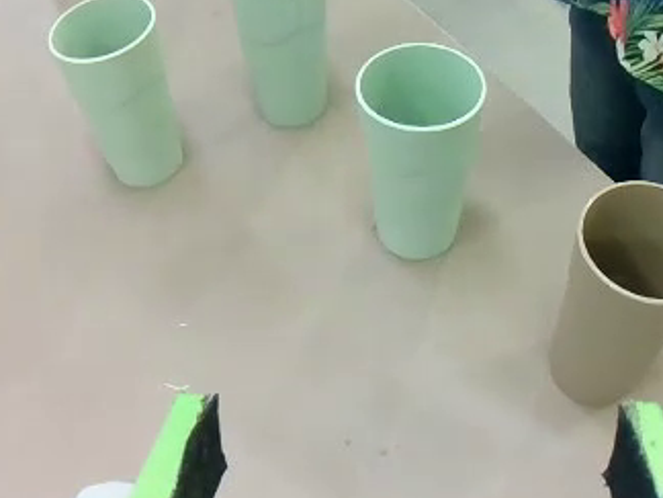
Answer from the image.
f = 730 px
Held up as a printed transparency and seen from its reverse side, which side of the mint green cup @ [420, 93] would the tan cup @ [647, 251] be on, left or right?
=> left
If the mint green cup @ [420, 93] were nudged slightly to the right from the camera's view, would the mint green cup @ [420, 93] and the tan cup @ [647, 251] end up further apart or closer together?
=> closer together
